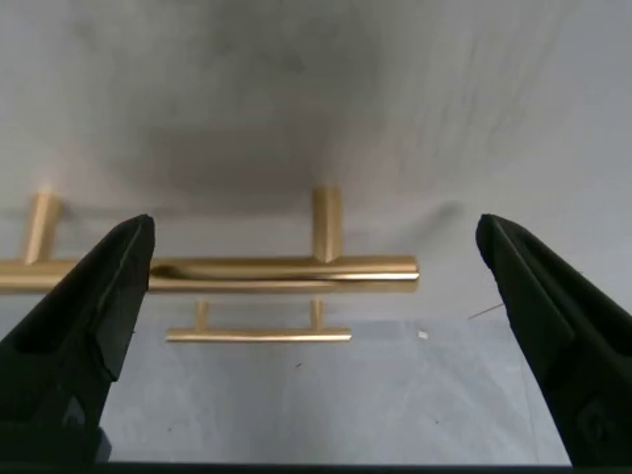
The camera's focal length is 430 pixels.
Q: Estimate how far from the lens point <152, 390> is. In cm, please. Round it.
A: 51 cm
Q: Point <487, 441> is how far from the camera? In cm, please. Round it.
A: 50 cm
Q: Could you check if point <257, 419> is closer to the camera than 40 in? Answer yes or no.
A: yes
